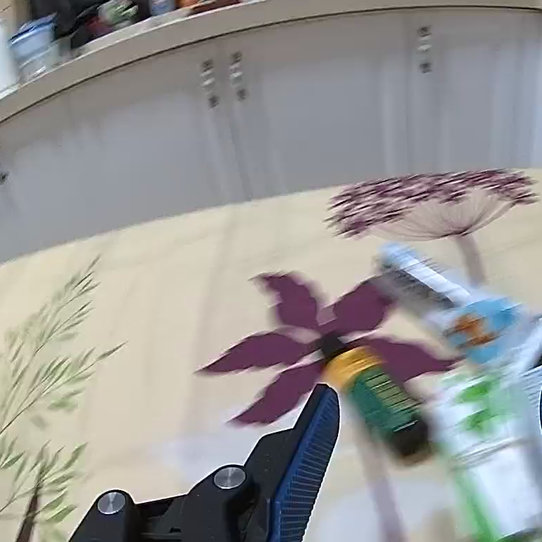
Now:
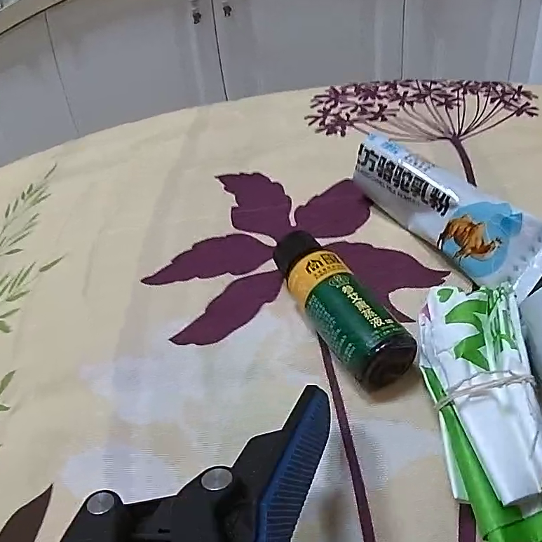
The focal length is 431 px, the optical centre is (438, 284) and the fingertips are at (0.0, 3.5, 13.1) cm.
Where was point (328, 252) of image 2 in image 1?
[363, 347]
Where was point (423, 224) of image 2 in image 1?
[434, 321]
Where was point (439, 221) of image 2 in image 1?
[446, 318]
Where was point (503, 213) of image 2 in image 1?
[500, 308]
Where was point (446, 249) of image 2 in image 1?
[453, 341]
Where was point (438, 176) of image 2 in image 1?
[444, 279]
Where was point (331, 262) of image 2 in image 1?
[367, 356]
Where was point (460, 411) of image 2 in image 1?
[470, 469]
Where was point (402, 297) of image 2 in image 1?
[420, 383]
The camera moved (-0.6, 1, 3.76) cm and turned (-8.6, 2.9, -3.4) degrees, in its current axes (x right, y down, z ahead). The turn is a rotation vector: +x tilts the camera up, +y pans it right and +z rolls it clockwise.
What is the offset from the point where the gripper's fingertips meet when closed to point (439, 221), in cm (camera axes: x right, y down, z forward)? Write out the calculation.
Match in image 1: (446, 318)
Lens distortion: small
Without the rotation = (446, 318) rotated by (8.6, -2.9, 3.4) degrees = (424, 253)
Disparity in y = 253 - 221 = 32 px
Pixels from centre = 253 - 284 = -31 px
Depth = (focal length · move down - pixels from centre · move ahead) / disparity = (431 · 1 - (-31) · 3.76) / 32 = (431 - (-116.56)) / 32 = 547.56 / 32 = 17.1 cm
Right of the camera = (x - centre x) · depth / focal length = (439 - 438) · 17.1 / 431 = 0.0 cm
Down from the camera = (y - centre y) · depth / focal length = (221 - 284) · 17.1 / 431 = -2.5 cm
From the fingertips = (right, down, depth) - fingertips = (0.0, -2.5, 17.1) - (0.0, 3.5, 13.1) = (0.0, -6.0, 4.0) cm
Would the fingertips close on that exact spot? no
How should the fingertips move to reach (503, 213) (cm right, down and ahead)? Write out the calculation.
Match in image 1: (500, 308)
Lens distortion: small
Without the rotation = (500, 308) rotated by (8.6, -2.9, 3.4) degrees = (478, 246)
Disparity in y = 246 - 213 = 33 px
Pixels from centre = 246 - 284 = -38 px
Depth = (focal length · move down - pixels from centre · move ahead) / disparity = (431 · 1 - (-38) · 3.76) / 33 = (431 - (-142.88)) / 33 = 573.88 / 33 = 17.4 cm
Right of the camera = (x - centre x) · depth / focal length = (503 - 438) · 17.4 / 431 = 2.6 cm
Down from the camera = (y - centre y) · depth / focal length = (213 - 284) · 17.4 / 431 = -2.9 cm
From the fingertips = (right, down, depth) - fingertips = (2.6, -2.9, 17.4) - (0.0, 3.5, 13.1) = (2.6, -6.4, 4.3) cm
Would the fingertips close on that exact spot? no
